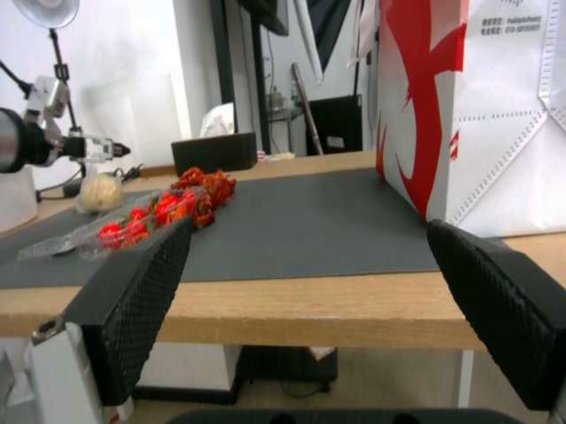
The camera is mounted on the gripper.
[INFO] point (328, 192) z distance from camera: 0.530 m
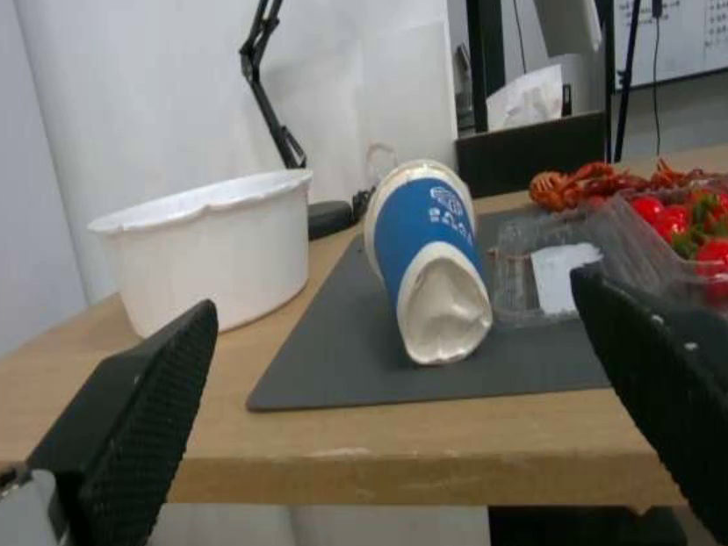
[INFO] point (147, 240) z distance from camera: 0.360 m
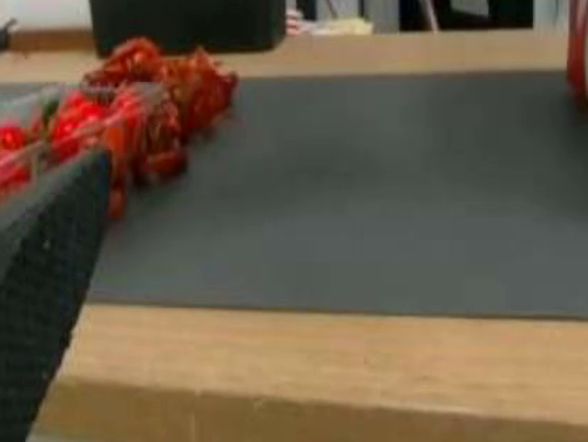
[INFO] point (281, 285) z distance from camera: 0.332 m
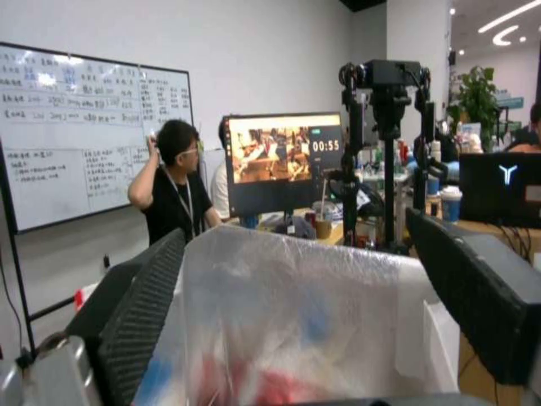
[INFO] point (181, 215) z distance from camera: 1.660 m
